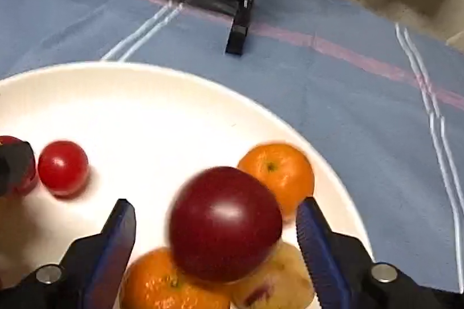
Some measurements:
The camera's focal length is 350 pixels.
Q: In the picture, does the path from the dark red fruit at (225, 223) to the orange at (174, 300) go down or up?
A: down
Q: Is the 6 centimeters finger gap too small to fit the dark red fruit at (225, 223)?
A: no
